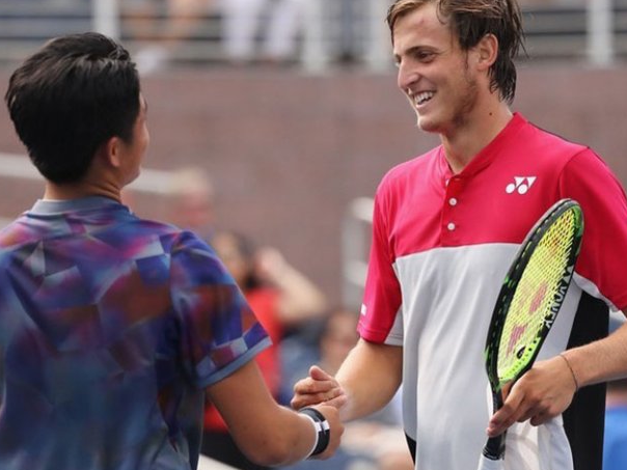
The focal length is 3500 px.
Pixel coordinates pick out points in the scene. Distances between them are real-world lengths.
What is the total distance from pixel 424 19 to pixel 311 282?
1655 centimetres

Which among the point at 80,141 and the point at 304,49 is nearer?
the point at 80,141

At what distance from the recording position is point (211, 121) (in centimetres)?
2519

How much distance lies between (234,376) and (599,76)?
1847cm

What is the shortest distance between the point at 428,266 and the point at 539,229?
3.10 ft

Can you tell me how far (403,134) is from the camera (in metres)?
25.1

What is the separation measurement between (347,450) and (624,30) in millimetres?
8827

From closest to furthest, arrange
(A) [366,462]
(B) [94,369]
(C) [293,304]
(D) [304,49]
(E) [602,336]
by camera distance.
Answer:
1. (B) [94,369]
2. (E) [602,336]
3. (A) [366,462]
4. (C) [293,304]
5. (D) [304,49]

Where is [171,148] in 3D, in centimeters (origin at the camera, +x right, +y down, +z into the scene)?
(-102, -62, 2509)

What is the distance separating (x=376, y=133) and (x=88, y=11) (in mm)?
2581

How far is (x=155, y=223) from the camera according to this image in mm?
7175

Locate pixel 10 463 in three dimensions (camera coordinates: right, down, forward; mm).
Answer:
(-619, 467, 7154)

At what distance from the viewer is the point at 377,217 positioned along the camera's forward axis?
9.02m

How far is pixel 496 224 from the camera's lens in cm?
827

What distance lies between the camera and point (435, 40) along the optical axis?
330 inches

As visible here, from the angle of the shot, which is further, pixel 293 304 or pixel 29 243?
pixel 293 304

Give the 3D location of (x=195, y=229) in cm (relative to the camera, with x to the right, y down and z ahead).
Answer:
(-70, -3, 2066)

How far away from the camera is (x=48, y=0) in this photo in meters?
26.3

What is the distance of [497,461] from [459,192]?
95 centimetres

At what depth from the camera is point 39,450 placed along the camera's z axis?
710cm

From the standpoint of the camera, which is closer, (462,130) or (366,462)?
(462,130)

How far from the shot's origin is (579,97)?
25.3m

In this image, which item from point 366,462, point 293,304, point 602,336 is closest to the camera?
point 602,336
